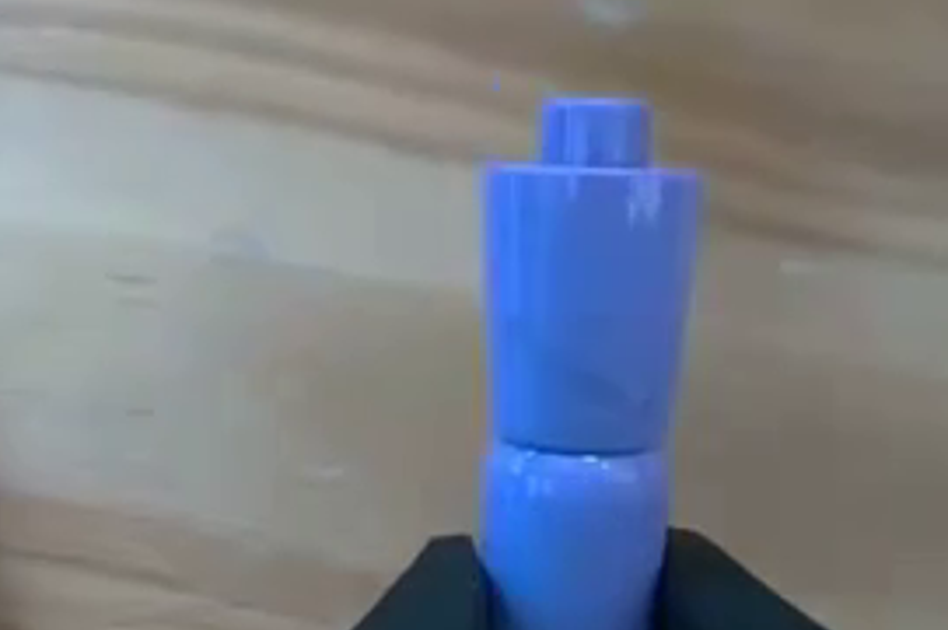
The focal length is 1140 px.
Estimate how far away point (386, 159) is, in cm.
13.1
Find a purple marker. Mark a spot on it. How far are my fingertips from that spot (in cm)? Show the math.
Where the fingertips would meet: at (577, 582), depth: about 10.9 cm
Purple marker: at (575, 460), depth: about 9.2 cm
Forward = object depth - fingertip depth = 9.2 - 10.9 = -1.7 cm
Right of the fingertips: about -0.2 cm
Down from the fingertips: about -1.3 cm
Straight-line distance = sqrt(forward^2 + right^2 + down^2) = sqrt((-1.7)^2 + (-0.2)^2 + (-1.3)^2) = 2.1 cm
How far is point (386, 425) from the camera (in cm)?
13.7
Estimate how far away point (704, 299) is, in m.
0.128
